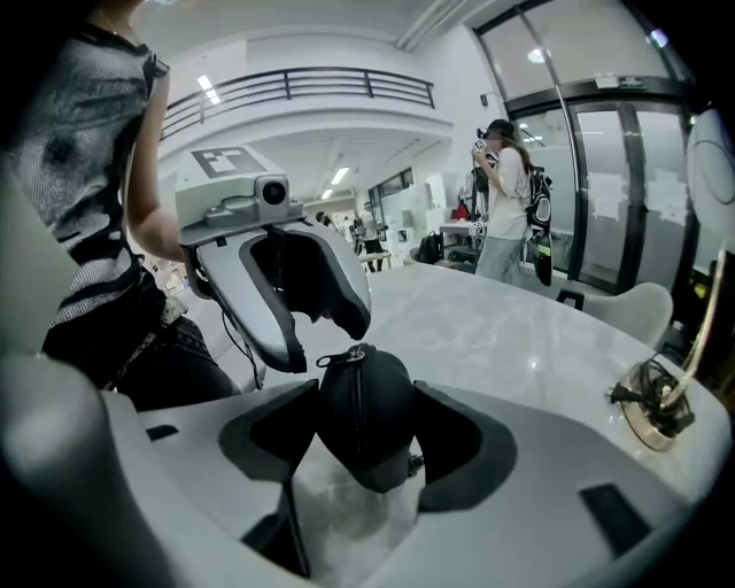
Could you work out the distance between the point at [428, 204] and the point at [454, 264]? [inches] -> 67.3 in
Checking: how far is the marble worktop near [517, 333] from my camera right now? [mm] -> 265 mm
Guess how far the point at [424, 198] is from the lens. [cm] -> 303.2 cm
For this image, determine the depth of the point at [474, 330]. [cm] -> 30.8 cm
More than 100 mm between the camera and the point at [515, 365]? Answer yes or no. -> yes
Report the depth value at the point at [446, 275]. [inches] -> 23.4 in
